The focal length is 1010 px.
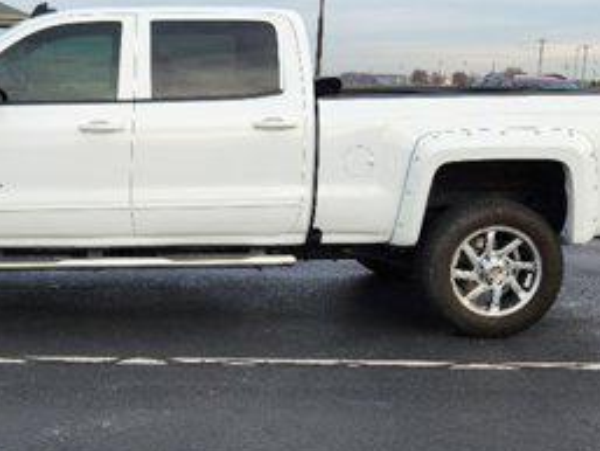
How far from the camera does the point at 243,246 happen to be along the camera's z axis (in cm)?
668

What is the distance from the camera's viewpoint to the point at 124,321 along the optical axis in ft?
22.4

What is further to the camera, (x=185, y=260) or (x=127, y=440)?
(x=185, y=260)

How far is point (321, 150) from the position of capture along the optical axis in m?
6.58

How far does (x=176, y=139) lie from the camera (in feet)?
20.9

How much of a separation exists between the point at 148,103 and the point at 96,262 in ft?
3.49

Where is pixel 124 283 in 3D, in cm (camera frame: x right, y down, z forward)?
(-139, 47, 795)

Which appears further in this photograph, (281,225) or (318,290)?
(318,290)

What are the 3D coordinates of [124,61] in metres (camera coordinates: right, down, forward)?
(-1.12, -1.05, 6.39)

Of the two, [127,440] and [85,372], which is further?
[85,372]

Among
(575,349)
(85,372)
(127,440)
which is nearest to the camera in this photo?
(127,440)

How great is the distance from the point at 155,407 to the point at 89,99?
2.18 metres

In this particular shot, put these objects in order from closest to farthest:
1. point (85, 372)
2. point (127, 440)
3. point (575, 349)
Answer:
1. point (127, 440)
2. point (85, 372)
3. point (575, 349)

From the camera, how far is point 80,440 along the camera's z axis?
15.2 feet

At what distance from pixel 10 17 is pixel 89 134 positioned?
156 feet

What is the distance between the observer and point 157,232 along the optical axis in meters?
6.49

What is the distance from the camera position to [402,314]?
24.5 ft

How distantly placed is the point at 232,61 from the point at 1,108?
1527 mm

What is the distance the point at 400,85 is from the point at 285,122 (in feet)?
4.98

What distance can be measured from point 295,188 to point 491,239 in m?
1.34

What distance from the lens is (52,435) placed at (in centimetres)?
467

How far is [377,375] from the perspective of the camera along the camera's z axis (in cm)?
596

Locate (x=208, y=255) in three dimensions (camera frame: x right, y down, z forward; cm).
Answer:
(-60, 20, 662)
